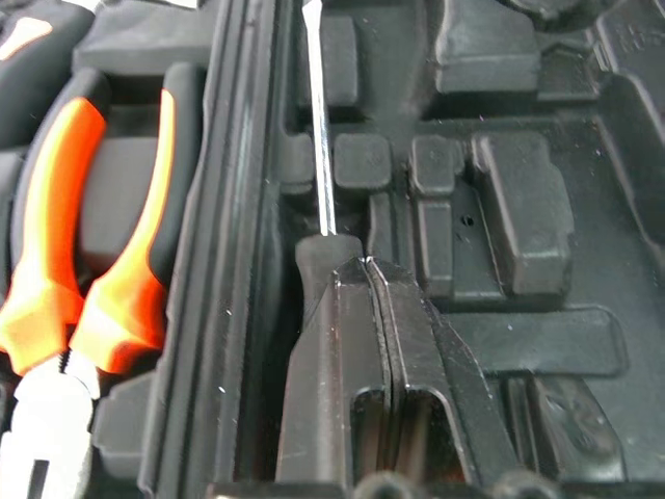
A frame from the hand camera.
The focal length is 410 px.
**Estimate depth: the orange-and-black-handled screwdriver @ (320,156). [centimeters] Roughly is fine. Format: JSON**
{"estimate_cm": 12}

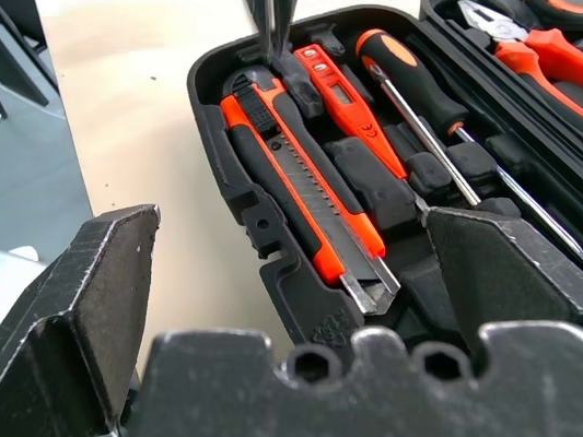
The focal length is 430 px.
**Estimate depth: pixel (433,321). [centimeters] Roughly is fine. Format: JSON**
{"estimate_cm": 16}

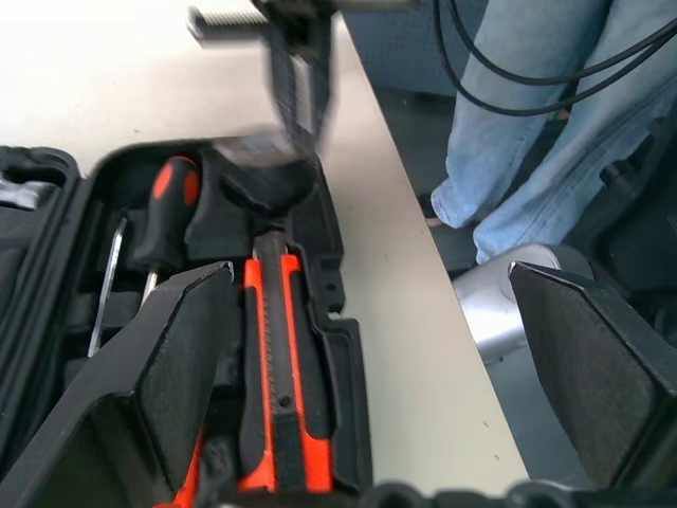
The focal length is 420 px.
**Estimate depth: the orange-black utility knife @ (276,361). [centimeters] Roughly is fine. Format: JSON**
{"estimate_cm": 18}

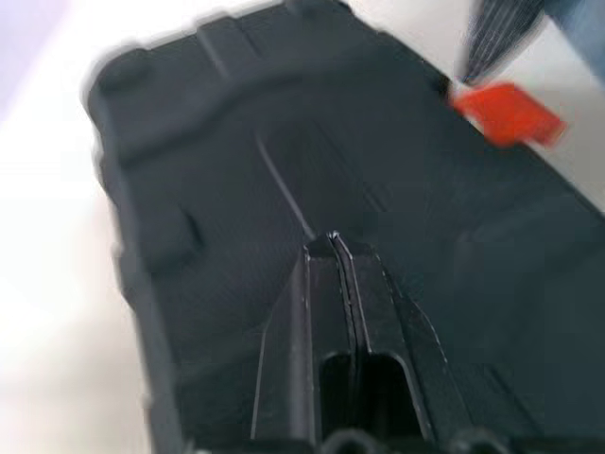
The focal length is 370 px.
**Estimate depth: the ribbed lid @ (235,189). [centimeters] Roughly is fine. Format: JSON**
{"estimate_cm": 11}

